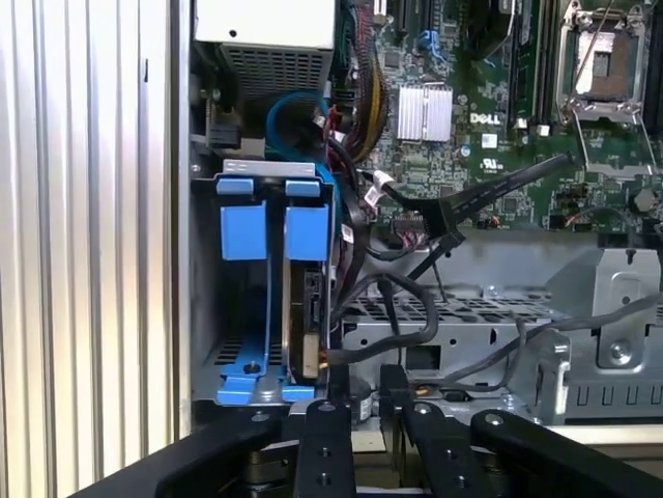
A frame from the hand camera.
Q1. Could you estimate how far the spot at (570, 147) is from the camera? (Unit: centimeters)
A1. 35 cm.

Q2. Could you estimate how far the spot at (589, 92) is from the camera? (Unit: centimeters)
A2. 34 cm.

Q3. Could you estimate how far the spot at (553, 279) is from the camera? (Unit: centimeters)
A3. 32 cm.

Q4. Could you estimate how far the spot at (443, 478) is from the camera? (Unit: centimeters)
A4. 8 cm.

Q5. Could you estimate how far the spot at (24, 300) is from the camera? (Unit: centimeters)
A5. 34 cm.

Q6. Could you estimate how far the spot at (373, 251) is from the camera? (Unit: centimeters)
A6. 34 cm.

